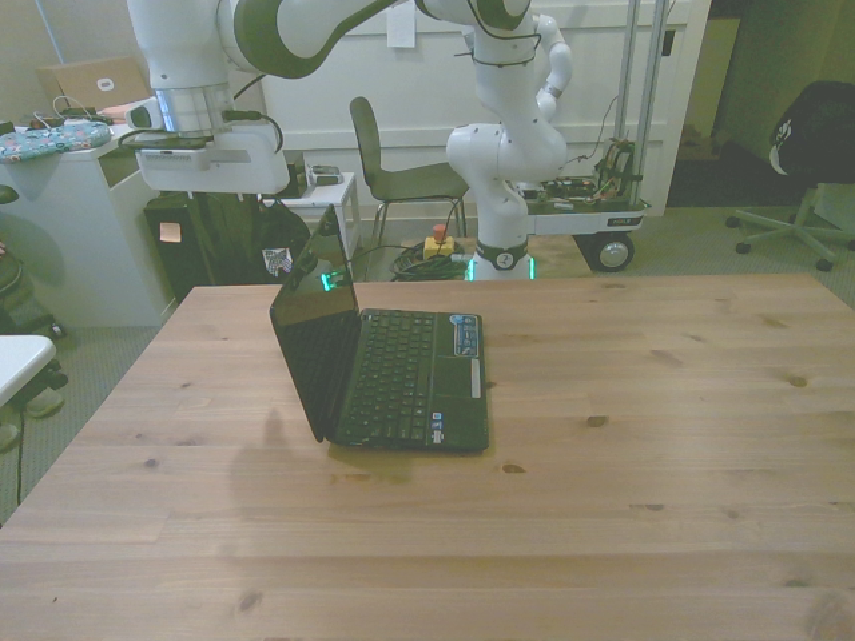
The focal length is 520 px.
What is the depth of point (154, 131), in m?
0.64
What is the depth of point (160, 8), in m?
0.55
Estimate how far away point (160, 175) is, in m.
0.68
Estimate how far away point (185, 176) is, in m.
0.67
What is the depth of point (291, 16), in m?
0.55
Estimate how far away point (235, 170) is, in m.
0.64
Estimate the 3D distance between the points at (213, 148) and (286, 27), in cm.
17.6
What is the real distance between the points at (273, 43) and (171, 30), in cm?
11.1
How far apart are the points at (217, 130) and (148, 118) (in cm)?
8.1
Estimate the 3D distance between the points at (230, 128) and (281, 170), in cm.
7.2
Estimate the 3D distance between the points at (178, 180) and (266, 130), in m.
0.15
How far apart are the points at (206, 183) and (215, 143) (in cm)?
5.7
